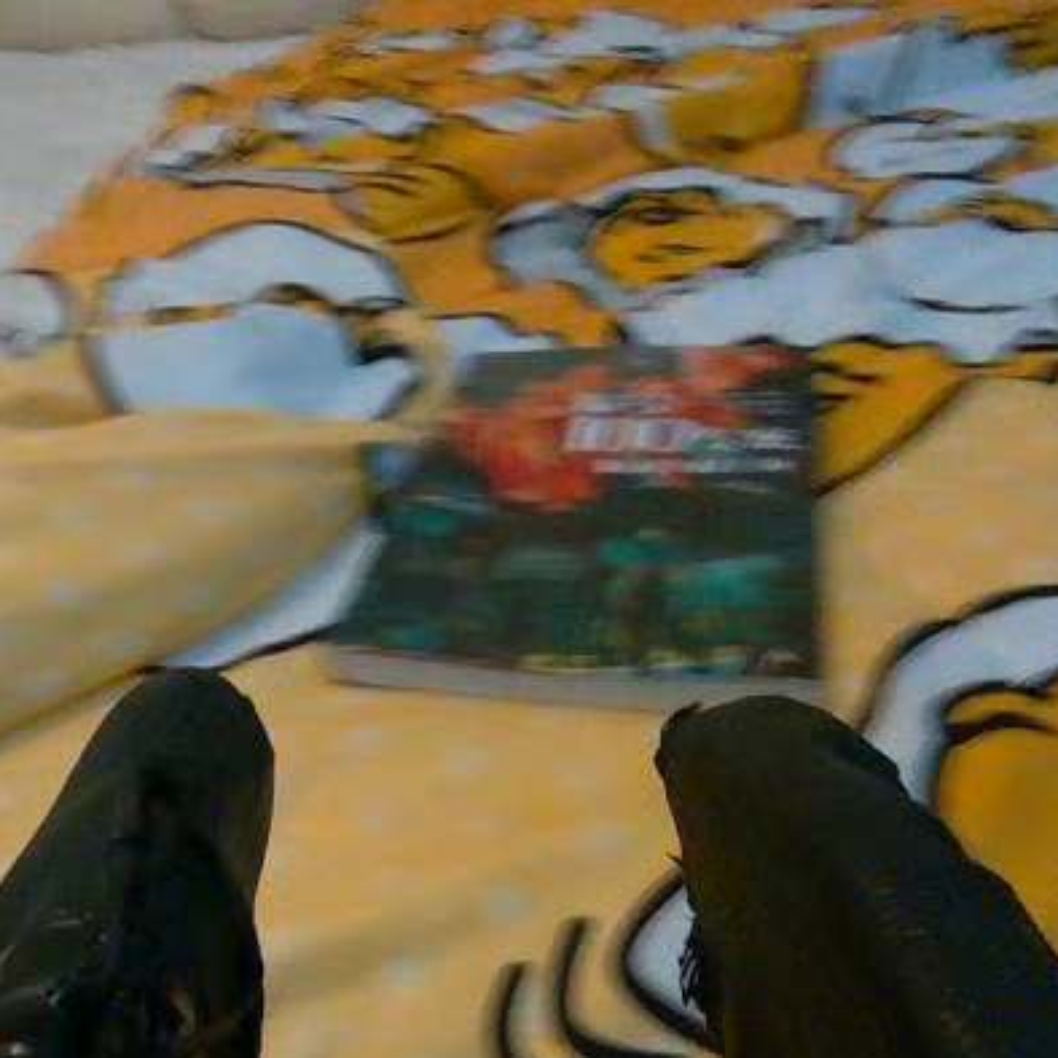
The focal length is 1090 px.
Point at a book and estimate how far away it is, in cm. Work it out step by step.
Location: (600, 538)
Edges: (386, 532), (813, 526)
Size in pixels = sqrt((813 - 386)^2 + (532 - 526)^2) = 427 px
True size: about 13.9 cm
Distance from the camera = focal length * true size / size in pixels = 1090 * 13.9 / 427 = 35.5 cm
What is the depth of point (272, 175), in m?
0.624
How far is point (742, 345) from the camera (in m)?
0.444
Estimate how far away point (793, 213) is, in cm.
59.3
